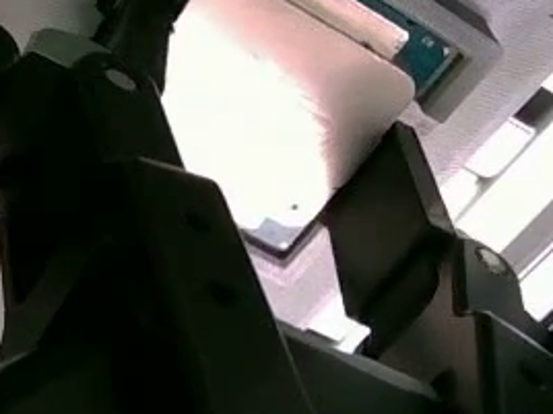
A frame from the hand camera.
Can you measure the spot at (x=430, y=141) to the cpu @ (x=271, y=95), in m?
0.041 metres.

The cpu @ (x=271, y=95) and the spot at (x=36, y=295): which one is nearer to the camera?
The spot at (x=36, y=295).

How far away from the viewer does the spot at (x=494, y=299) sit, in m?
0.115 metres.

